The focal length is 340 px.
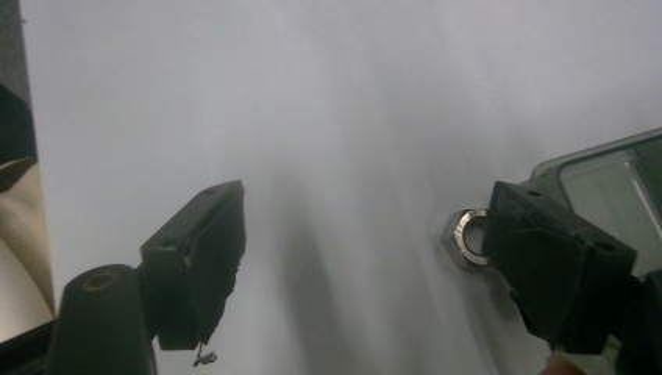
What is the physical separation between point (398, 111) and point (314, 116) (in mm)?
36

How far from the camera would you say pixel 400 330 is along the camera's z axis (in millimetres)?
129

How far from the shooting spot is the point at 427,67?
150 mm

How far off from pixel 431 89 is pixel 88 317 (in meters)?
0.141

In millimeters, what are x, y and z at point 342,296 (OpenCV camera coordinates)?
(5, 42, 131)

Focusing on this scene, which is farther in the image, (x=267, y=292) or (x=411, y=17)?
(x=411, y=17)

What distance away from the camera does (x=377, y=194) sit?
13.9 cm

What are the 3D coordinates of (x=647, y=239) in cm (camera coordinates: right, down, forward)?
(12.6, 2.1, 13.4)

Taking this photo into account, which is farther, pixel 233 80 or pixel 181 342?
pixel 233 80

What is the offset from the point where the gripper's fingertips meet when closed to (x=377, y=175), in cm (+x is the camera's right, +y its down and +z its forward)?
(1.0, -1.1, 2.8)

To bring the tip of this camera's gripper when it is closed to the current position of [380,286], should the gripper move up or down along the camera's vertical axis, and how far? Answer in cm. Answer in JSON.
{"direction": "down", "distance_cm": 3.2}

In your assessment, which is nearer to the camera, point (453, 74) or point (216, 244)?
point (216, 244)

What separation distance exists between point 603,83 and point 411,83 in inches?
3.37

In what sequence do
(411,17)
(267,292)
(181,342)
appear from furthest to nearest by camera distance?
(411,17) → (267,292) → (181,342)

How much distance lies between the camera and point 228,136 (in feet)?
0.473

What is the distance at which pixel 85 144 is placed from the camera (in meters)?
0.144

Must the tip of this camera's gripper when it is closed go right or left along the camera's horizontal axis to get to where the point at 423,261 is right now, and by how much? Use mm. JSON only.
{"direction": "right", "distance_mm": 28}

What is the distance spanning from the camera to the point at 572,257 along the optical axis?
0.216 feet

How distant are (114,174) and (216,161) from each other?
4.3 centimetres

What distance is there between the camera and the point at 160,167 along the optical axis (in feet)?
0.465

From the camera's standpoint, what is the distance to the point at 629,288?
0.063 m

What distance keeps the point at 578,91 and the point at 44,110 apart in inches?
9.23

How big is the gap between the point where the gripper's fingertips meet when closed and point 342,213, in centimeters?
2.6

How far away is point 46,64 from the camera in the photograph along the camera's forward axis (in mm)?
151

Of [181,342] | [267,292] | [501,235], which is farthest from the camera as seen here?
[267,292]

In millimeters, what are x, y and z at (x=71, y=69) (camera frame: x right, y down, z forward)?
(-116, -53, 151)

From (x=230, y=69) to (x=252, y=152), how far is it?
0.131 ft
